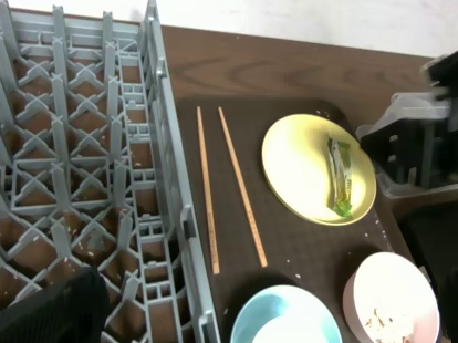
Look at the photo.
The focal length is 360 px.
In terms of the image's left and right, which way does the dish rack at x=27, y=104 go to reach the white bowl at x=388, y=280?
right
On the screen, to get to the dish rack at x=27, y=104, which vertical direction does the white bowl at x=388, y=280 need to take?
up
